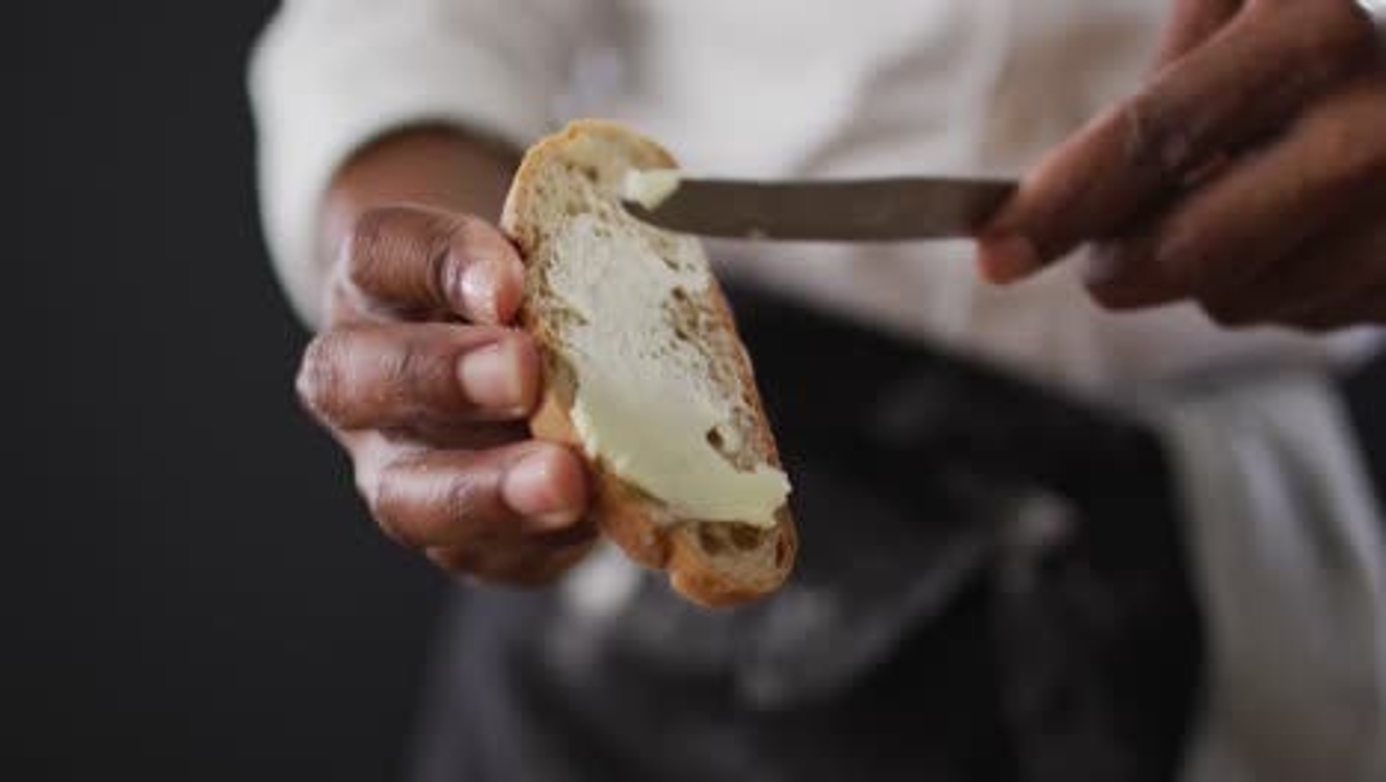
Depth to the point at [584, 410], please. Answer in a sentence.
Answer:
In this image, the depth of the point at [584, 410] is roughly 46.4 cm.
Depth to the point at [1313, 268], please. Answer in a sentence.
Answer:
In this image, the depth of the point at [1313, 268] is roughly 55.3 cm.
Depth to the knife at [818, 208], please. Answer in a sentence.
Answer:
In this image, the depth of the knife at [818, 208] is roughly 50.6 cm.
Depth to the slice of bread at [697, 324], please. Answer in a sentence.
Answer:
In this image, the depth of the slice of bread at [697, 324] is roughly 51.0 cm.
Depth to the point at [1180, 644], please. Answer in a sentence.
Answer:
In this image, the depth of the point at [1180, 644] is roughly 71.4 cm.
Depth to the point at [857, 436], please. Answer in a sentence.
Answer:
In this image, the depth of the point at [857, 436] is roughly 72.0 cm.
